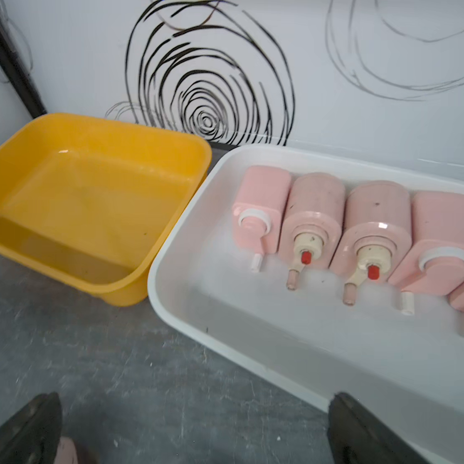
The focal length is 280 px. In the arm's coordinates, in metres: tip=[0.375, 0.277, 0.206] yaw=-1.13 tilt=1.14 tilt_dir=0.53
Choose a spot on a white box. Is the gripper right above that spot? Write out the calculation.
White box: pixel (164, 284)
Spot straight below the gripper: (233, 454)
Offset right in the image: about -0.056 m
Offset up in the image: about 0.132 m
Image right, in the arm's axes = (cos(yaw), sin(yaw)) = (cos(-1.13), sin(-1.13)) = (0.427, -0.904)
Image up, in the arm's axes = (-sin(yaw), cos(yaw)) = (0.904, 0.427)
Move = offset right * image right + offset up * image up = -0.056 * (0.427, -0.904) + 0.132 * (0.904, 0.427) = (0.095, 0.107) m
Goal = tip + move = (0.375, 0.277) + (0.095, 0.107) = (0.470, 0.384) m
Distance to move = sqrt(0.095^2 + 0.107^2) = 0.143 m
Lined up (within 0.02 m)? 0.143 >= 0.02, so no
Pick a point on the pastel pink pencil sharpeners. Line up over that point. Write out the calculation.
Pastel pink pencil sharpeners: pixel (445, 225)
Spot straight below the gripper: (233, 454)
Offset right in the image: about 0.198 m
Offset up in the image: about 0.145 m
Image right, in the arm's axes = (cos(yaw), sin(yaw)) = (cos(-1.13), sin(-1.13)) = (0.427, -0.904)
Image up, in the arm's axes = (-sin(yaw), cos(yaw)) = (0.904, 0.427)
Move = offset right * image right + offset up * image up = 0.198 * (0.427, -0.904) + 0.145 * (0.904, 0.427) = (0.216, -0.117) m
Goal = tip + move = (0.375, 0.277) + (0.216, -0.117) = (0.591, 0.160) m
Distance to move = sqrt(0.216^2 + (-0.117)^2) = 0.246 m
Lined up before moving (within 0.02 m)? 0.246 >= 0.02, so no
